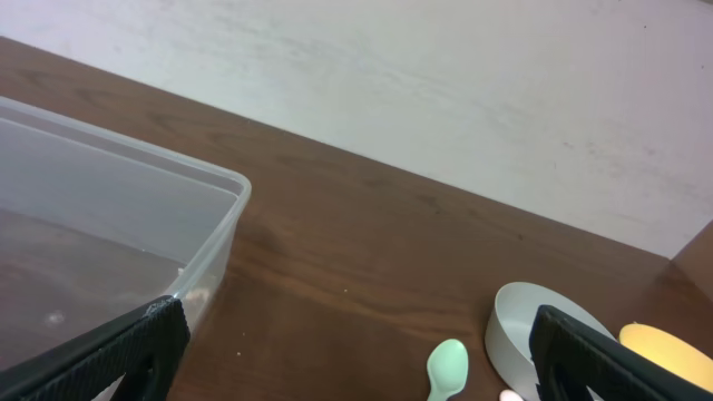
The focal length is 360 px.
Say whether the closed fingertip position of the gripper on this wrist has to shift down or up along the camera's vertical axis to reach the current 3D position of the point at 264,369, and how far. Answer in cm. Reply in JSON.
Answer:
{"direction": "down", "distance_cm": 8.6}

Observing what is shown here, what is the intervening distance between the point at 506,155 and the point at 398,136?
0.17 m

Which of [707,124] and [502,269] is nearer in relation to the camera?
[502,269]

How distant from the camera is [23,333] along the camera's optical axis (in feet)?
0.75

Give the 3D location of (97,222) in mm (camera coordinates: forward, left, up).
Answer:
(302, 216, -19)

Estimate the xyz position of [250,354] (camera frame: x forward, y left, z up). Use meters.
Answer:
(0.262, 0.075, -0.113)

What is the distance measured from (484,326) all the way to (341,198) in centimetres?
22.9

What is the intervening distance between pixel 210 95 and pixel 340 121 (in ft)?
0.70

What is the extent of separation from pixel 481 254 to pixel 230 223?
345 mm

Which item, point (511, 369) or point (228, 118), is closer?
point (511, 369)

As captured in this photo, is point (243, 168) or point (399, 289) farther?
point (243, 168)

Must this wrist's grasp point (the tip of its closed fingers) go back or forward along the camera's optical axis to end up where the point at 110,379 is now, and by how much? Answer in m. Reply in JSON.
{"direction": "back", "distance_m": 0.025}

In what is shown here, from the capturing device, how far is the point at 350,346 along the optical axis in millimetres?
292

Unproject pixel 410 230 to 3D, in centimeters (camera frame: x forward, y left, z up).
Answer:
(46.6, -7.4, -4.0)

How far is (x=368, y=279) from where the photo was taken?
0.37m

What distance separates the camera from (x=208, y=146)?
0.49 meters

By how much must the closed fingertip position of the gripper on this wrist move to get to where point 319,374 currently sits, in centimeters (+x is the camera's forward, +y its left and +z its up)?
(16.9, 2.5, -9.4)

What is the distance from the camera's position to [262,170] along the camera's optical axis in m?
0.48

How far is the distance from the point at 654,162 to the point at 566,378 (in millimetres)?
628

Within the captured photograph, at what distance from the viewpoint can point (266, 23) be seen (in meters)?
0.51

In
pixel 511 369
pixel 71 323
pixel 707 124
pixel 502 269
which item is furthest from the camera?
pixel 707 124

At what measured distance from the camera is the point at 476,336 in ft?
1.12

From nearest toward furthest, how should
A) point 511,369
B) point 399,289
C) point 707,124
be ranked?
1. point 511,369
2. point 399,289
3. point 707,124

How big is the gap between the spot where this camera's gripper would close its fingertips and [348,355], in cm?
21.0

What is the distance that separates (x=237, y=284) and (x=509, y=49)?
459 mm

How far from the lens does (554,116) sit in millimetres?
531

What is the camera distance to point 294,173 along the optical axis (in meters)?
0.50
